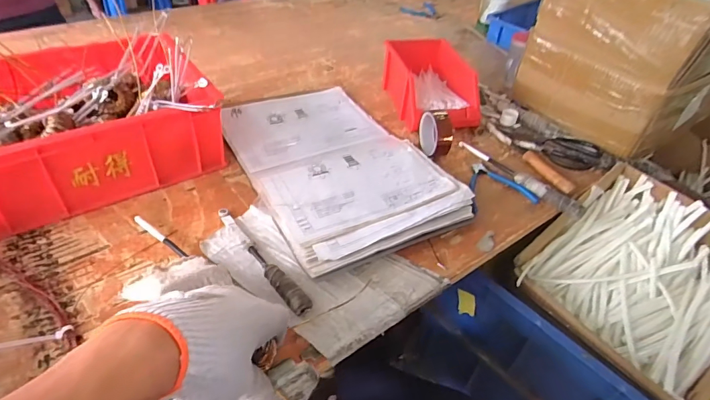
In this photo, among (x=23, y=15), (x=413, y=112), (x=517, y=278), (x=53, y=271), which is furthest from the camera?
(x=23, y=15)

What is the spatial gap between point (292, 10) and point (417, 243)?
100.3 cm

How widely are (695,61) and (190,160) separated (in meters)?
0.889

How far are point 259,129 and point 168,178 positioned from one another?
0.209m

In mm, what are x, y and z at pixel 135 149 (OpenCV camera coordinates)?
(-341, -79, 674)

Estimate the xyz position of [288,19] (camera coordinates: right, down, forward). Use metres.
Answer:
(-0.199, -0.544, 1.306)

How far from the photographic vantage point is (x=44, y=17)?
1230mm

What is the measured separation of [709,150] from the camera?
1356 millimetres

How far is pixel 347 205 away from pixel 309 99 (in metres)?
0.365

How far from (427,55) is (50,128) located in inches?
30.90

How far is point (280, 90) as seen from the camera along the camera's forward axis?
1.020 m

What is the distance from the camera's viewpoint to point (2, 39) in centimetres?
111.9

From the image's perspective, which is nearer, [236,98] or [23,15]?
[236,98]

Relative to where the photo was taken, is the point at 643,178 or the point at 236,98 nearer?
the point at 643,178

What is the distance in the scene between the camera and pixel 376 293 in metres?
0.613

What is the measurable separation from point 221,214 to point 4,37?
0.935 m

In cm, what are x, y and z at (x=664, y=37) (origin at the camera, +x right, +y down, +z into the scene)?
(53.2, -27.9, 74.5)

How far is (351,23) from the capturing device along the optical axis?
1.322 meters

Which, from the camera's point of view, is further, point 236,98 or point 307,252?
point 236,98

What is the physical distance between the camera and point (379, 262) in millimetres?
649

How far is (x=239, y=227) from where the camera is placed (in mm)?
676

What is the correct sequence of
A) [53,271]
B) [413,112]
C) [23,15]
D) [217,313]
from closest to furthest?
[217,313], [53,271], [413,112], [23,15]

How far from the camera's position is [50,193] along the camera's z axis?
2.076ft
